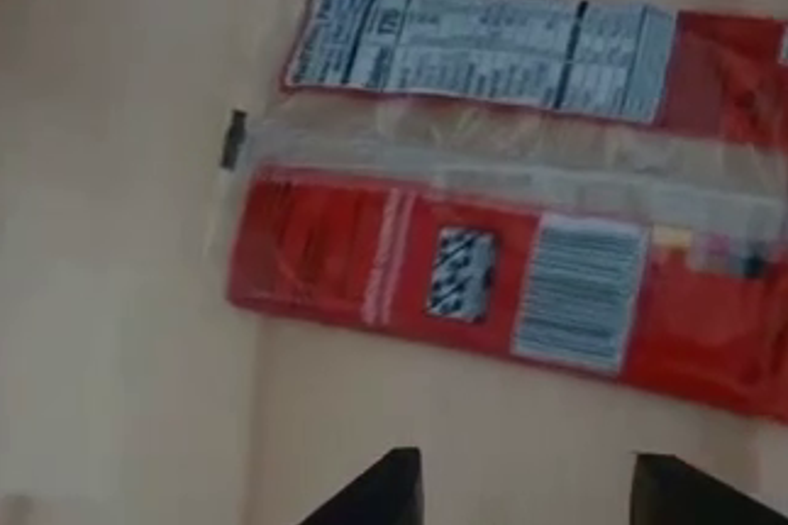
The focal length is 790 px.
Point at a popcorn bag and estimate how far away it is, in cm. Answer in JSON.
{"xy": [555, 177], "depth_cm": 21.6}
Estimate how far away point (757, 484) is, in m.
0.20
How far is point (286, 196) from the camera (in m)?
0.23
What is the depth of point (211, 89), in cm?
25.2
